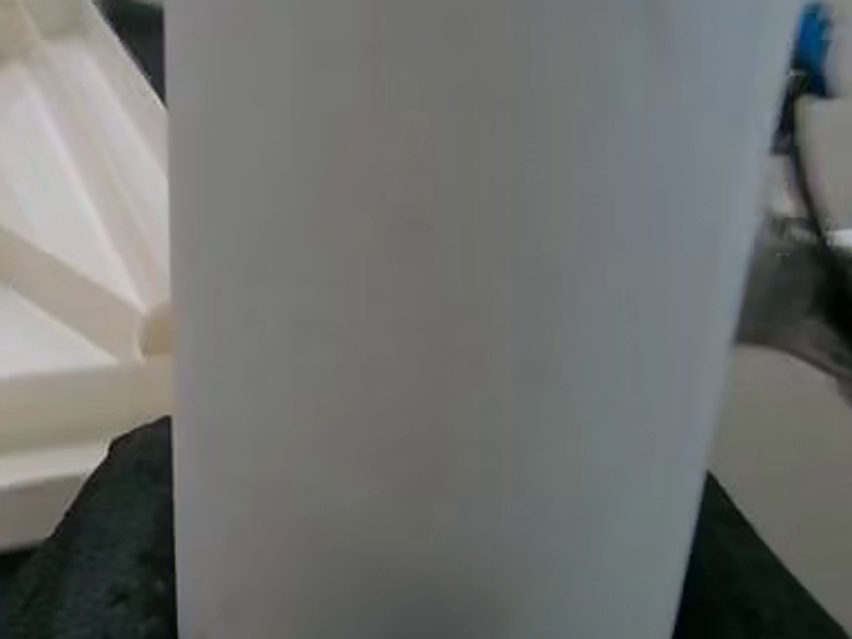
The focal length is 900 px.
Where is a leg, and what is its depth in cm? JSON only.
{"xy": [451, 382], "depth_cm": 5.3}
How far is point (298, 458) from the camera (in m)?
0.055
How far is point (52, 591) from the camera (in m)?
0.065
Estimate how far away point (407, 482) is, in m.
0.054
